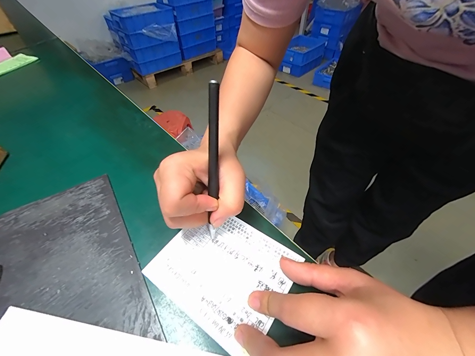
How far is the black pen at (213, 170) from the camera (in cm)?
19.1
